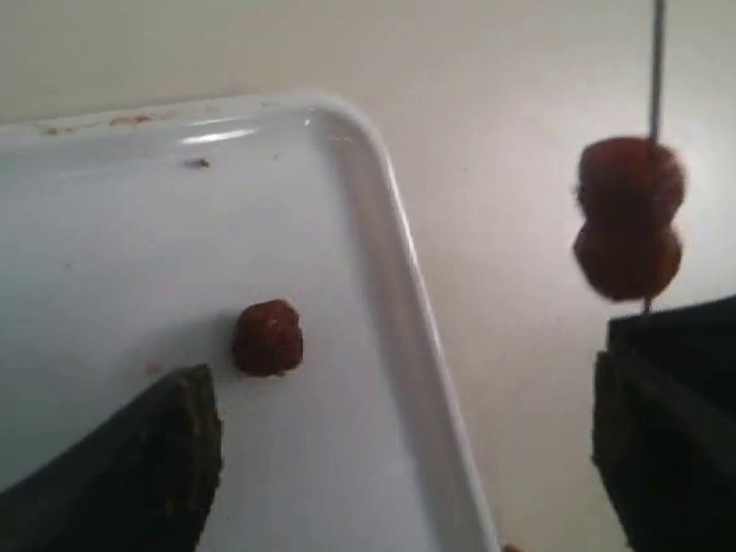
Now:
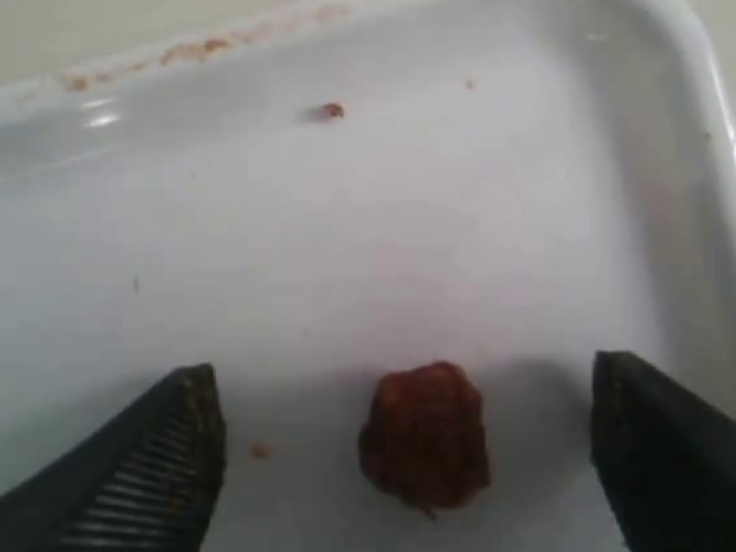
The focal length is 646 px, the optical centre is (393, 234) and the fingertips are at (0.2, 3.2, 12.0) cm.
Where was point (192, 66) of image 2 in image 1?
[128, 129]
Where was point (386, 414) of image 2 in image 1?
[256, 325]
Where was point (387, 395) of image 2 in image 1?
[253, 316]
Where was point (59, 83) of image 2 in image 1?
[37, 129]
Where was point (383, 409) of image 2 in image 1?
[251, 323]
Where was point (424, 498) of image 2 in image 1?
[278, 367]
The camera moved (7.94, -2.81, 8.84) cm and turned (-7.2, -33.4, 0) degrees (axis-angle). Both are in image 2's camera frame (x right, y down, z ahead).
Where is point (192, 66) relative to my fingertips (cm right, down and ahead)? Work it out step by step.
Match in image 1: (128, 129)
Lens distortion: small
With the camera's turn undone = (128, 129) rotated by (7.2, 33.4, 0) degrees = (518, 50)
Parallax in x = 518 - 192 = 326 px
Pixels from centre = 518 - 393 = 125 px
Depth = (focal length * move right - pixels from centre * move ahead) / parallax = (646 * 7.94 - 125 * 8.84) / 326 = (5129.24 - 1105) / 326 = 4024.24 / 326 = 12.3 cm
Right of the camera = (x - centre x) * depth / focal length = (192 - 393) * 12.3 / 646 = -3.8 cm
Down from the camera = (y - centre y) * depth / focal length = (66 - 234) * 12.3 / 646 = -3.2 cm
From the fingertips = (right, down, depth) - fingertips = (-3.8, -3.2, 12.3) - (0.2, 3.2, 12.0) = (-4.0, -6.4, 0.3) cm
Between the fingers? no
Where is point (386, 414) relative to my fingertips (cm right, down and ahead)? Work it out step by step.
Match in image 1: (256, 325)
Lens distortion: small
With the camera's turn undone = (256, 325) rotated by (7.2, 33.4, 0) degrees = (646, 243)
Parallax in x = 646 - 386 = 260 px
Pixels from centre = 646 - 393 = 253 px
Depth = (focal length * move right - pixels from centre * move ahead) / parallax = (646 * 7.94 - 253 * 8.84) / 260 = (5129.24 - 2236.52) / 260 = 2892.72 / 260 = 11.1 cm
Right of the camera = (x - centre x) * depth / focal length = (386 - 393) * 11.1 / 646 = -0.1 cm
Down from the camera = (y - centre y) * depth / focal length = (414 - 234) * 11.1 / 646 = 3.1 cm
From the fingertips = (right, down, depth) - fingertips = (-0.1, 3.1, 11.1) - (0.2, 3.2, 12.0) = (-0.3, -0.1, -0.9) cm
Between the fingers? yes
